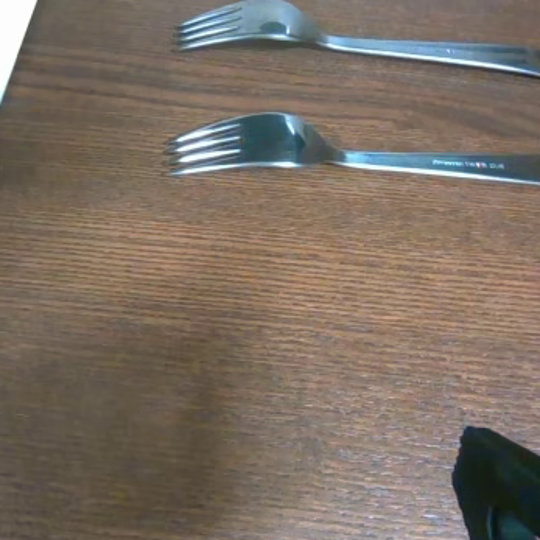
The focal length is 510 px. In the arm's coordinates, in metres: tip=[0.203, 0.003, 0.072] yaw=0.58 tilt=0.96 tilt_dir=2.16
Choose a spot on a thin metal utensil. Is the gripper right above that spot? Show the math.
Thin metal utensil: at (257, 19)
Where the gripper would land: (213, 494)
Error right in the picture ≈ 0.020 m
Error up in the picture ≈ 0.214 m
Picture right, in the arm's axes = (cos(yaw), sin(yaw)) = (cos(0.58), sin(0.58)) = (0.836, 0.548)
Picture up, in the arm's axes = (-sin(yaw), cos(yaw)) = (-0.548, 0.836)
Move = error right × picture right + error up × picture up = 0.020 × (0.836, 0.548) + 0.214 × (-0.548, 0.836) = (-0.101, 0.190) m
New position = tip + move = (0.203, 0.003) + (-0.101, 0.190) = (0.102, 0.193) m
Distance to move = √((-0.101)² + 0.190²) = 0.215 m
Lined up (within 0.02 m)? 0.215 ≥ 0.02, so no
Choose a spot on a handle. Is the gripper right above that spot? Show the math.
Handle: at (520, 59)
Where the gripper would land: (213, 494)
Error right in the picture ≈ 0.153 m
Error up in the picture ≈ 0.200 m
Picture right, in the arm's axes = (cos(yaw), sin(yaw)) = (cos(0.58), sin(0.58)) = (0.836, 0.548)
Picture up, in the arm's axes = (-sin(yaw), cos(yaw)) = (-0.548, 0.836)
Move = error right × picture right + error up × picture up = 0.153 × (0.836, 0.548) + 0.200 × (-0.548, 0.836) = (0.018, 0.251) m
New position = tip + move = (0.203, 0.003) + (0.018, 0.251) = (0.221, 0.254) m
Distance to move = √(0.018² + 0.251²) = 0.252 m
Lined up (within 0.02 m)? 0.252 ≥ 0.02, so no
